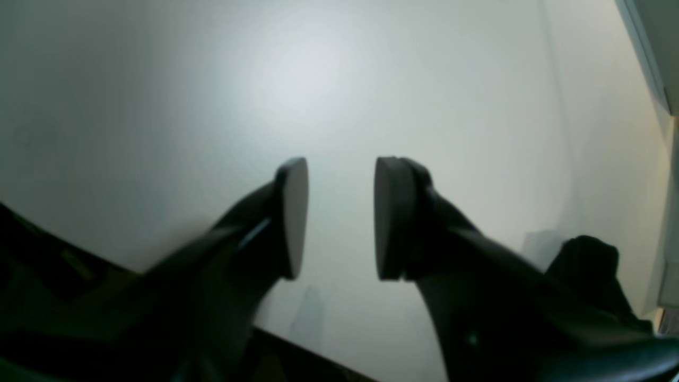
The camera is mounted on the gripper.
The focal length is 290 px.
I'd like the distance from the camera to point 365,206. Report lengths in cm. Roughly is fine.
20
How far is point 389,339 from me, looking through this camera, in cm? Roughly is fine.
21
Of point 556,79 and point 329,169, which sits deeper in the scene?
point 556,79
